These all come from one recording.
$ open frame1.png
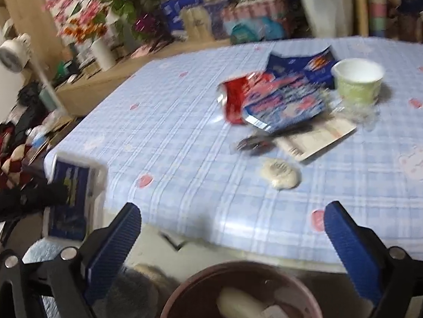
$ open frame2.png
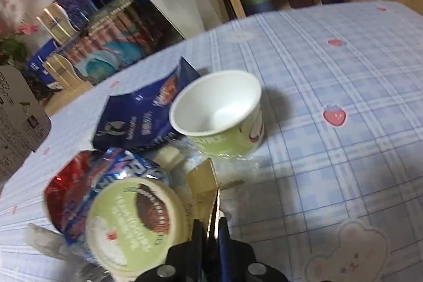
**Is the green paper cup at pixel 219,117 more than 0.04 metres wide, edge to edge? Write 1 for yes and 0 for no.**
1

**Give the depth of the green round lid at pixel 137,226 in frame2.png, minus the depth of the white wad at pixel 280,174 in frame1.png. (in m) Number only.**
-0.102

